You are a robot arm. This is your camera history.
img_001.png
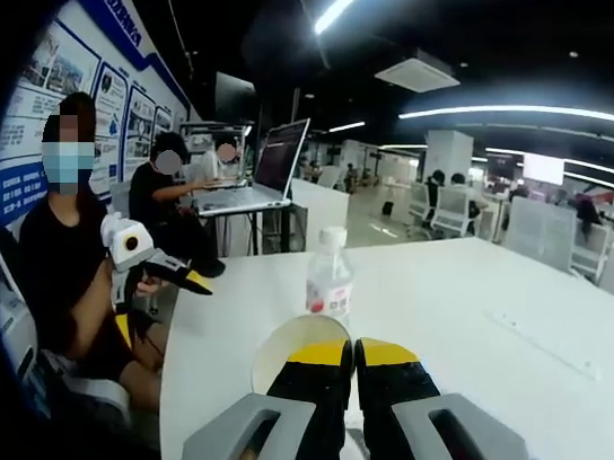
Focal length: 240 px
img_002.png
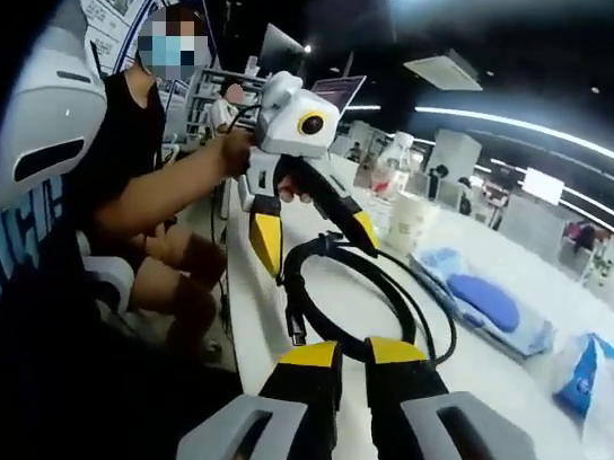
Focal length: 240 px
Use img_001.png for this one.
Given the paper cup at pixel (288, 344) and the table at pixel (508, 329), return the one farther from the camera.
the table
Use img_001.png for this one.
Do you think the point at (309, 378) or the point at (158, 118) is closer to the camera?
the point at (309, 378)
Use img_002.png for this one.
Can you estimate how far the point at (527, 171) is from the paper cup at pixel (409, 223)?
3.48 meters
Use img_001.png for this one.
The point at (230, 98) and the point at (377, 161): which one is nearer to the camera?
the point at (230, 98)
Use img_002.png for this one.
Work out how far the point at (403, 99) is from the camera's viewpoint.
4.57 meters
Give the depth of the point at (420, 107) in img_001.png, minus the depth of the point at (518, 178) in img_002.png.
1.63 meters
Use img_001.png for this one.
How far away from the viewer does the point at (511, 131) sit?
3.29 meters
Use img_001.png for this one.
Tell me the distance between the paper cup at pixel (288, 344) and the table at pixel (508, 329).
0.44 meters
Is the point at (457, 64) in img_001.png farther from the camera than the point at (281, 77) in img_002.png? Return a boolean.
true
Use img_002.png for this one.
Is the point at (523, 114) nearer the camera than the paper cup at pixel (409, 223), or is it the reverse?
the paper cup at pixel (409, 223)
